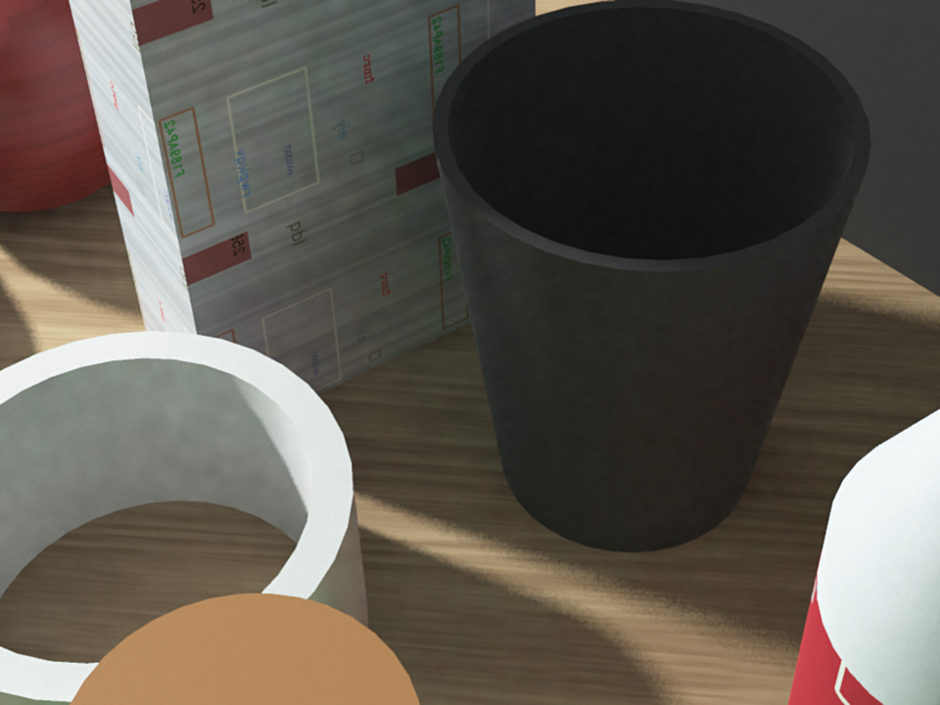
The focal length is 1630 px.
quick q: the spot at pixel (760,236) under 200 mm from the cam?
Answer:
No
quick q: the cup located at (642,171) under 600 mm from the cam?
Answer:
Yes
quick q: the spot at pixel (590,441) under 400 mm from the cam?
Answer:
Yes
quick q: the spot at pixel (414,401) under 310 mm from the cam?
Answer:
No
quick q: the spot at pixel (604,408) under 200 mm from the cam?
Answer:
No
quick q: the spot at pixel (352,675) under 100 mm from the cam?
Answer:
No
